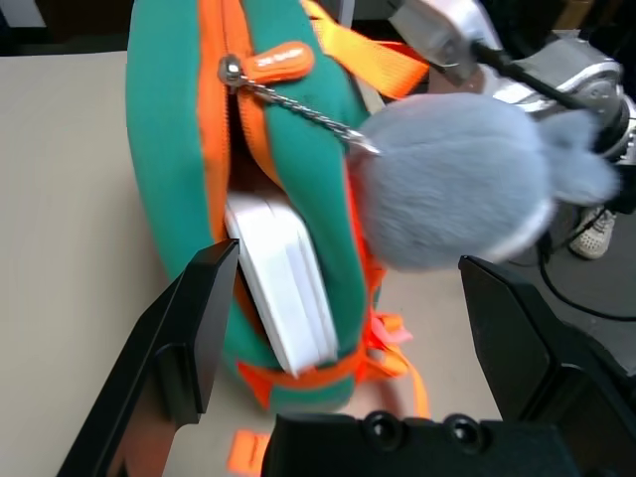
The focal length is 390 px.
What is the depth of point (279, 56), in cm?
14.2
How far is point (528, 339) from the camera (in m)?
0.086
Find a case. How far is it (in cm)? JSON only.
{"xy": [282, 278], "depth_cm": 15.6}
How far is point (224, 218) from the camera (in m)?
0.156
